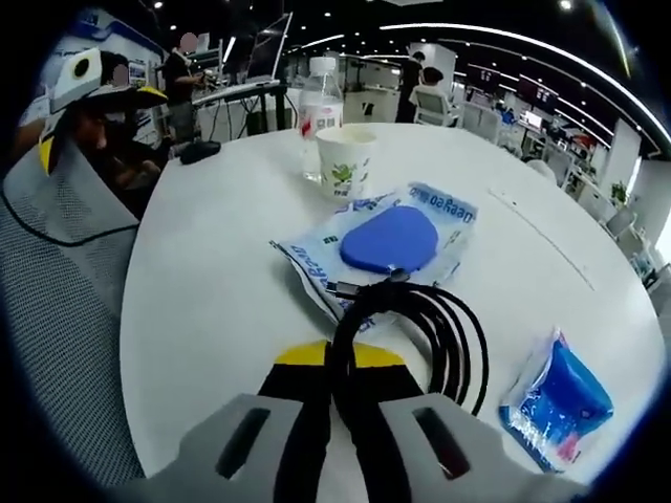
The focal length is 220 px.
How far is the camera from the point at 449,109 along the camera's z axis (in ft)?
6.651

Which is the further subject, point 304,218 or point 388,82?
point 388,82

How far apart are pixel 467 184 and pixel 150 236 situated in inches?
20.14

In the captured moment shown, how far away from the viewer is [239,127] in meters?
1.448

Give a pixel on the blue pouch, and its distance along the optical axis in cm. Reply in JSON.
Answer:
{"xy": [390, 239], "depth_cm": 20.7}

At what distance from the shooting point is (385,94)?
11.955ft

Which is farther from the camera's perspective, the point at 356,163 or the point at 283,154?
the point at 283,154

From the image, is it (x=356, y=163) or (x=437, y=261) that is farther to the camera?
(x=356, y=163)

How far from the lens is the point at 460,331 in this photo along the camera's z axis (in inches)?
5.51

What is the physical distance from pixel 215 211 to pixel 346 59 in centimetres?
586.1

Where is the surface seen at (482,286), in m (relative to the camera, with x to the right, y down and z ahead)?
(0.141, 0.039, 0.184)

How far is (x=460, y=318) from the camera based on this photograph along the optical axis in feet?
0.523

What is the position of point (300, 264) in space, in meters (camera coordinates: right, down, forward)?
(-0.030, 0.013, 0.164)

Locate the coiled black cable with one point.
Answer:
(419,325)

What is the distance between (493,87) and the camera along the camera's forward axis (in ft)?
6.431

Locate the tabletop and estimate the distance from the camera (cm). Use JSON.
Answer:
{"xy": [210, 262], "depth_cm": 18.8}

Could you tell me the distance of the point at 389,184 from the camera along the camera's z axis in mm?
316

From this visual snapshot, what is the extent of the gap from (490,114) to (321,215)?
2528mm

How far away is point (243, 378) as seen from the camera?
0.118 m

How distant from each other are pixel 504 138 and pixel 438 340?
8.352ft
